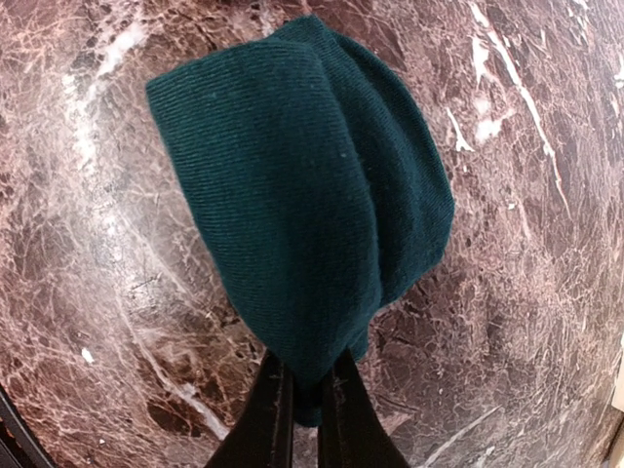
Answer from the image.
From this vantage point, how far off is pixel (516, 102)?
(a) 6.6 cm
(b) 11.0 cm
b
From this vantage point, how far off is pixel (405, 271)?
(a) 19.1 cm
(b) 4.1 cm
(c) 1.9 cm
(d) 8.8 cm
d
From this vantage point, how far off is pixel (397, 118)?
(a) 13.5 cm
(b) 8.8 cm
b
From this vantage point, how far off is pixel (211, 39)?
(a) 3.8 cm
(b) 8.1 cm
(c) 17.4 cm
b
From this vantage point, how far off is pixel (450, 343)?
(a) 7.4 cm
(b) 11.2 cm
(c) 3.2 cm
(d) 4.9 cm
b
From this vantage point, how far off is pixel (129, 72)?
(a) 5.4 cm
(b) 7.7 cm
b
